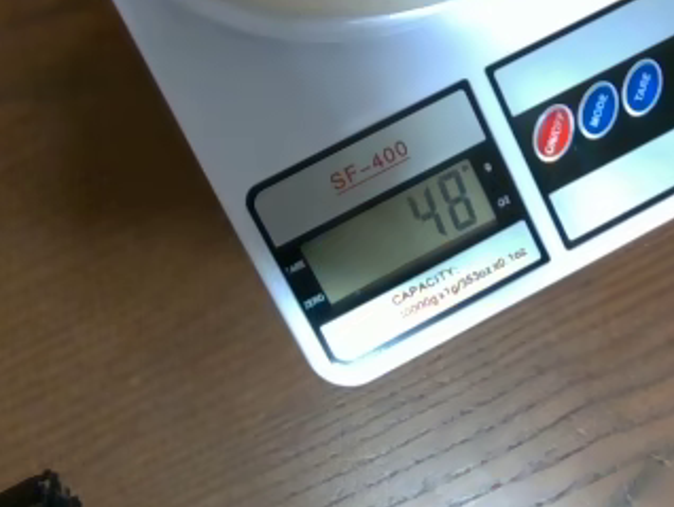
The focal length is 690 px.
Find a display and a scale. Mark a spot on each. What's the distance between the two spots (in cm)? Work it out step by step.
Display: at (439, 211), depth ~ 18.9 cm
Scale: at (444, 153), depth ~ 18.8 cm
Difference in the image plane ~ 1.6 cm
Depth difference = 18.9 - 18.8 = 0.1 cm
Distance = sqrt(difference in the image plane**2 + depth difference**2) = sqrt(1.6**2 + 0.1**2) = 1.6 cm
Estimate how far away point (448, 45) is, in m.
0.186
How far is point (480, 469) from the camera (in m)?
0.211
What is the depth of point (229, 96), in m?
0.179
